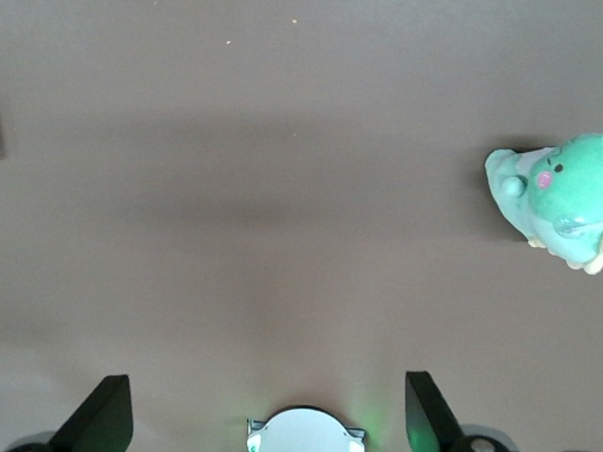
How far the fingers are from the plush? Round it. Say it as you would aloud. thirty-seven centimetres
